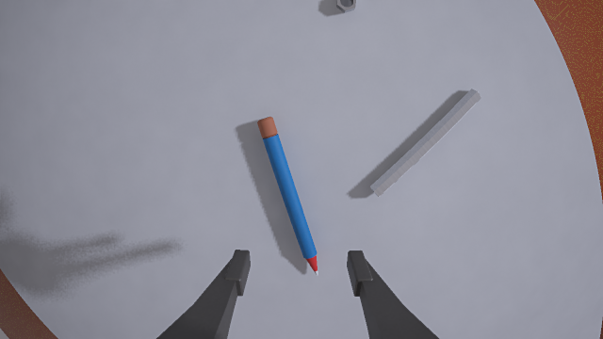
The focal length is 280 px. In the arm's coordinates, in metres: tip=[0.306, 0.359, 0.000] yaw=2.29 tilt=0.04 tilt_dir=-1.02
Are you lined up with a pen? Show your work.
Pen: at (287, 190)
Spot straight below the gripper: (302, 205)
Offset right in the image ≈ -0.008 m
Offset up in the image ≈ 0.012 m
Image right, in the arm's axes = (cos(yaw), sin(yaw)) = (cos(2.29), sin(2.29)) = (-0.659, 0.752)
Image up, in the arm's axes = (-sin(yaw), cos(yaw)) = (-0.752, -0.659)
Move = offset right · image right + offset up · image up = -0.008 · (-0.659, 0.752) + 0.012 · (-0.752, -0.659) = (-0.004, -0.014) m
Goal = tip + move = (0.306, 0.359) + (-0.004, -0.014) = (0.302, 0.345) m
Distance to move = √((-0.004)² + (-0.014)²) = 0.015 m
Lined up (within 0.02 m)? 0.015 < 0.02, so yes
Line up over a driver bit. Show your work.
Driver bit: at (426, 143)
Spot straight below the gripper: (302, 205)
Offset right in the image ≈ 0.066 m
Offset up in the image ≈ 0.039 m
Image right, in the arm's axes = (cos(yaw), sin(yaw)) = (cos(2.29), sin(2.29)) = (-0.659, 0.752)
Image up, in the arm's axes = (-sin(yaw), cos(yaw)) = (-0.752, -0.659)
Move = offset right · image right + offset up · image up = 0.066 · (-0.659, 0.752) + 0.039 · (-0.752, -0.659) = (-0.073, 0.024) m
Goal = tip + move = (0.306, 0.359) + (-0.073, 0.024) = (0.233, 0.383) m
Distance to move = √((-0.073)² + 0.024²) = 0.077 m
Lined up already (within 0.02 m)? 0.077 ≥ 0.02, so no
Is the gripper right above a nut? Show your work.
Nut: at (345, 8)
Spot straight below the gripper: (302, 205)
Offset right in the image ≈ 0.021 m
Offset up in the image ≈ 0.109 m
Image right, in the arm's axes = (cos(yaw), sin(yaw)) = (cos(2.29), sin(2.29)) = (-0.659, 0.752)
Image up, in the arm's axes = (-sin(yaw), cos(yaw)) = (-0.752, -0.659)
Move = offset right · image right + offset up · image up = 0.021 · (-0.659, 0.752) + 0.109 · (-0.752, -0.659) = (-0.096, -0.056) m
Goal = tip + move = (0.306, 0.359) + (-0.096, -0.056) = (0.210, 0.303) m
Distance to move = √((-0.096)² + (-0.056)²) = 0.111 m
Lined up (within 0.02 m)? 0.111 ≥ 0.02, so no
